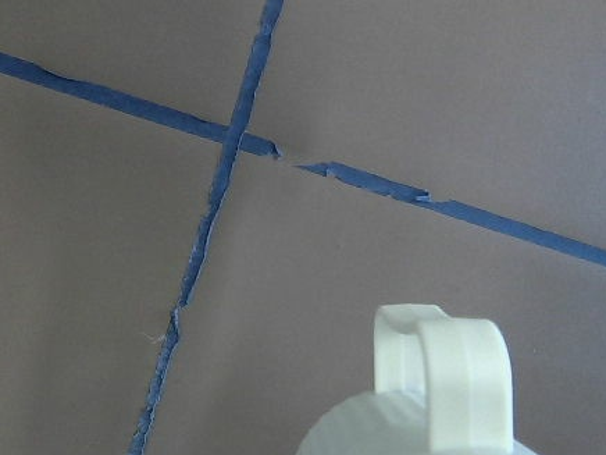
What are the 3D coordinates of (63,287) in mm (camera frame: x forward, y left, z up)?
(362, 138, -34)

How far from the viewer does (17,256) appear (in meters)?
0.354

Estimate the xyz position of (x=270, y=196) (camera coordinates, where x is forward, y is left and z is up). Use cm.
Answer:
(38.1, 1.9, 1.8)

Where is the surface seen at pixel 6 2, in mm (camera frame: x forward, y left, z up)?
(332, 153, 116)

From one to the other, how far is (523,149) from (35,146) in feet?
0.943

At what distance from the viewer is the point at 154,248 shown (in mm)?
371

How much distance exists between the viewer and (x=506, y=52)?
0.398 m

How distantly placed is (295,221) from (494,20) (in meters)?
0.164

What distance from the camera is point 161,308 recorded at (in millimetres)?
378

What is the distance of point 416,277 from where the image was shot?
0.411 meters

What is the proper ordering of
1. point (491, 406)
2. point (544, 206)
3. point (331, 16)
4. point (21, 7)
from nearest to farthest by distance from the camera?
1. point (491, 406)
2. point (21, 7)
3. point (331, 16)
4. point (544, 206)

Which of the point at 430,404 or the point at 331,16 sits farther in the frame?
the point at 331,16

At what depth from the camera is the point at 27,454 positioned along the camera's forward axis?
14.71 inches

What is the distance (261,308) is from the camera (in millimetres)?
392

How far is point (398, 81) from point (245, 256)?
135 millimetres

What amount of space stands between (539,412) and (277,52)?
297 millimetres

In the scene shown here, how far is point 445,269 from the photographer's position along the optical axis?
414 millimetres

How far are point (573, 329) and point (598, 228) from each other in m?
0.068

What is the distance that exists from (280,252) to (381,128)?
94 millimetres

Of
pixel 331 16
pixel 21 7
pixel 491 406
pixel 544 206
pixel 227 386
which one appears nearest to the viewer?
pixel 491 406

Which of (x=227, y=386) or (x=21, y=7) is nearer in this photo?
(x=21, y=7)

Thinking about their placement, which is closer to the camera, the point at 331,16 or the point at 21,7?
the point at 21,7

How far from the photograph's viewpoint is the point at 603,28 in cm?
40.9
